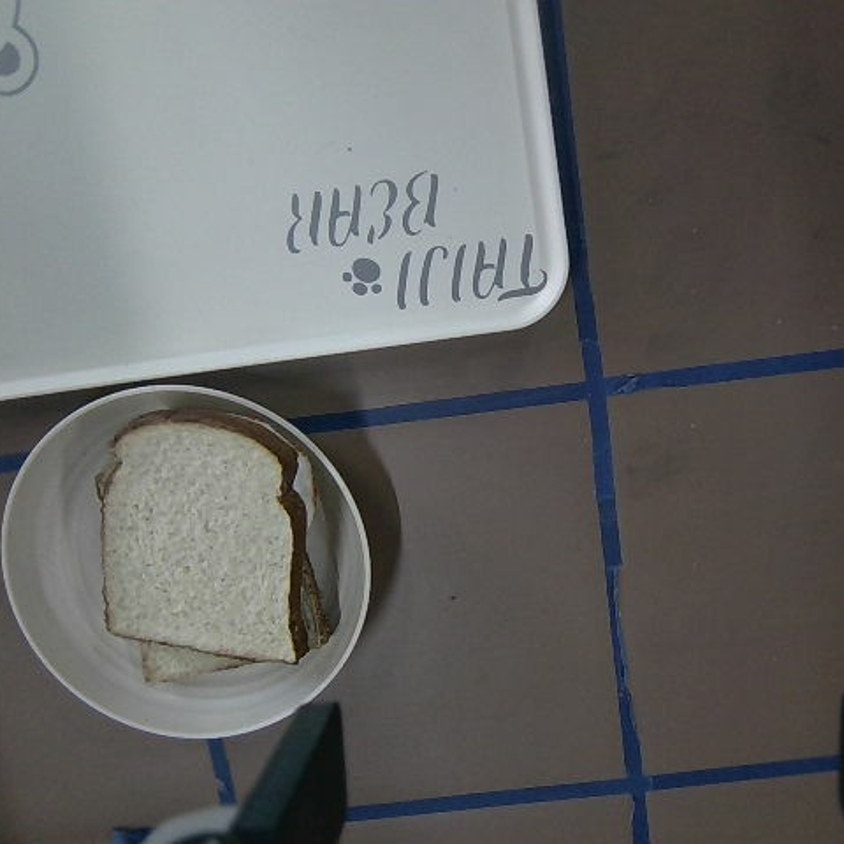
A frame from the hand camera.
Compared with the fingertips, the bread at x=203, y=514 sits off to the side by 17.7 centimetres to the left.
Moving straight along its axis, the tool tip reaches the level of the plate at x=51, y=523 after 29.1 centimetres.
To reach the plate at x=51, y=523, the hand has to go left.
